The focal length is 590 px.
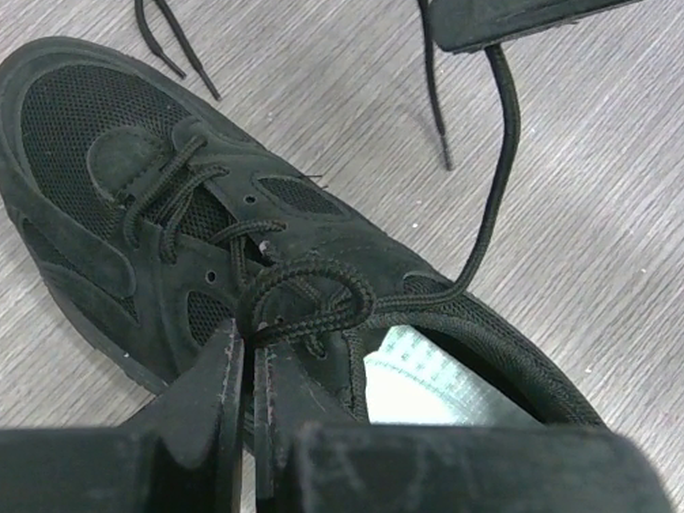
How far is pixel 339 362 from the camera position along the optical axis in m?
0.160

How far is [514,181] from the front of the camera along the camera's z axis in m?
0.299

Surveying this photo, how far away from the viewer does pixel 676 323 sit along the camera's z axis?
299 millimetres

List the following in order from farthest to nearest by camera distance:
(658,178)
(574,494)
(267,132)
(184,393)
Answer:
(658,178) → (267,132) → (184,393) → (574,494)

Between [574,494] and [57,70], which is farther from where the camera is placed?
[57,70]

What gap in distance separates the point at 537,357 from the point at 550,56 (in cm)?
18.9

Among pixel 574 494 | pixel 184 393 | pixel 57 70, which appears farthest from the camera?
pixel 57 70

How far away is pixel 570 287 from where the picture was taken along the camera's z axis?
11.53 inches

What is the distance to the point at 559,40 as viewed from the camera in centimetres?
32.0

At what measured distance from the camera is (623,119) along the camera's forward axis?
317mm

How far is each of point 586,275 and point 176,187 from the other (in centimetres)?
20.0

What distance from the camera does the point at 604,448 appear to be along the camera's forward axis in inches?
1.41

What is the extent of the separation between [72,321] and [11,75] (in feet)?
0.323

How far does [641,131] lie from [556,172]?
0.168ft

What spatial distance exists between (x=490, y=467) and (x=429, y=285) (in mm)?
149

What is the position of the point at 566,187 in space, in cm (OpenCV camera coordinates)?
(10.7, -3.3, 30.3)

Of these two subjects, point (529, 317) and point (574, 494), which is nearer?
point (574, 494)

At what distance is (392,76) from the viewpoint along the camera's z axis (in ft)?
0.979

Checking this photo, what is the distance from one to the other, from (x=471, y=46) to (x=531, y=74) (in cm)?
18.2

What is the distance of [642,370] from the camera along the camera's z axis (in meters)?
0.291

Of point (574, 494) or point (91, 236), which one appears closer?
point (574, 494)

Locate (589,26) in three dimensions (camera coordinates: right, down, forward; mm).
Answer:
(126, -119, 325)

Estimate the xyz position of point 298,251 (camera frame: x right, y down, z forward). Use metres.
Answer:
(-0.014, -0.002, 0.176)
